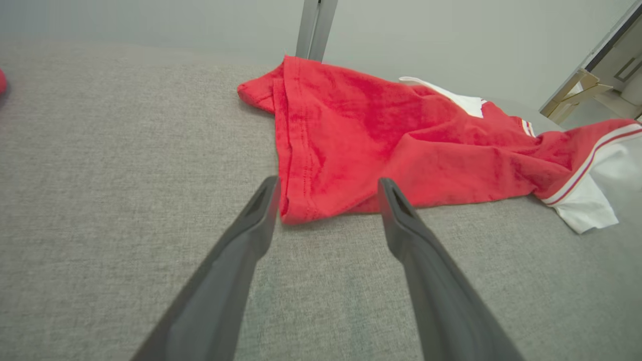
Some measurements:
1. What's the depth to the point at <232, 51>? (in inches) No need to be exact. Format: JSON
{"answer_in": 23}
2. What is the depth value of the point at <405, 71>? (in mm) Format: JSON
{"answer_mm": 721}
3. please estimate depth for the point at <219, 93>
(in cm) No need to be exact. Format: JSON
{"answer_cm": 24}
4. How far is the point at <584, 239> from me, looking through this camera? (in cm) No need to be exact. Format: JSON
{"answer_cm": 23}
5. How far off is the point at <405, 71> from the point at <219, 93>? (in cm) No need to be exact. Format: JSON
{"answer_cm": 63}
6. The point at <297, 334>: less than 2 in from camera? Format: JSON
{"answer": false}
